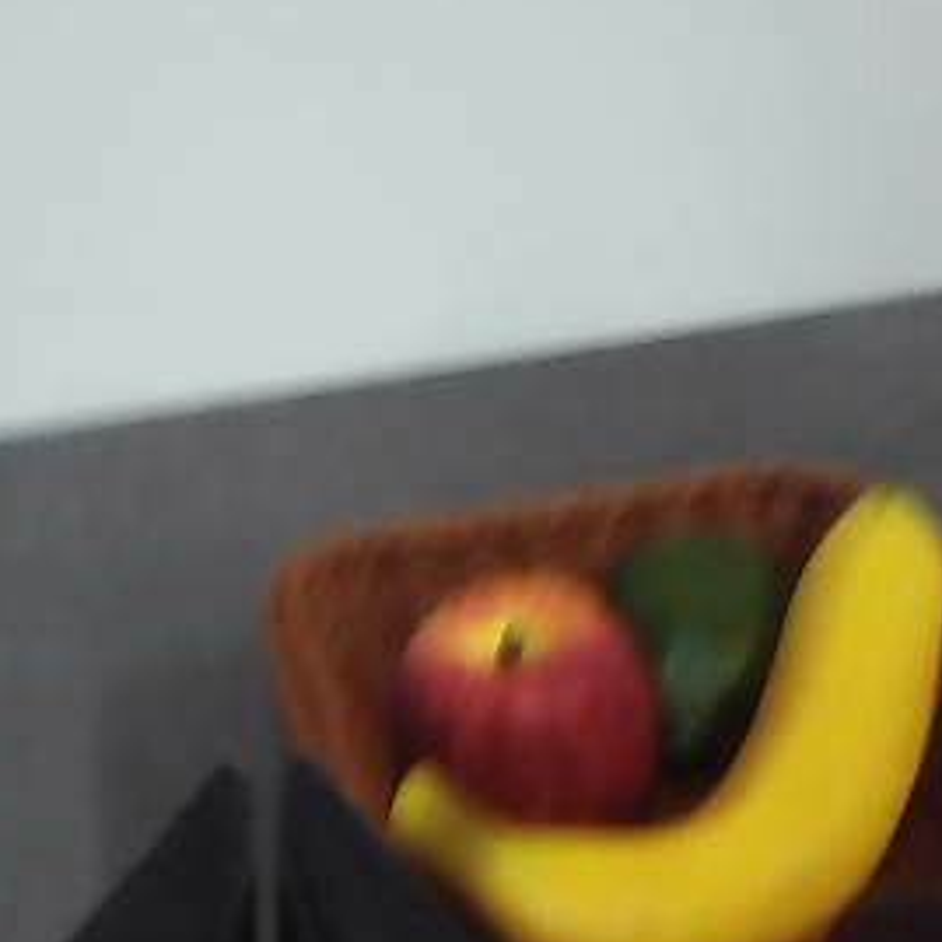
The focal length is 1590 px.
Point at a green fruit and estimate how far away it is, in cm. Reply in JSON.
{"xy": [698, 593], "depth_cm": 44.4}
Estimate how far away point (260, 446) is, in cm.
72.0
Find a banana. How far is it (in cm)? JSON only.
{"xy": [656, 915], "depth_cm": 34.8}
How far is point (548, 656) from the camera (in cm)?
40.0
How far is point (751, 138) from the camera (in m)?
0.761
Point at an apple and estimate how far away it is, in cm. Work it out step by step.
Location: (527, 691)
Edge pixels: (397, 696), (653, 696)
Size in pixels = 653 - 397 = 256 px
Actual size ≈ 6.4 cm
Distance = focal length · actual size / size in pixels = 1590 · 6.4 / 256 = 39.8 cm
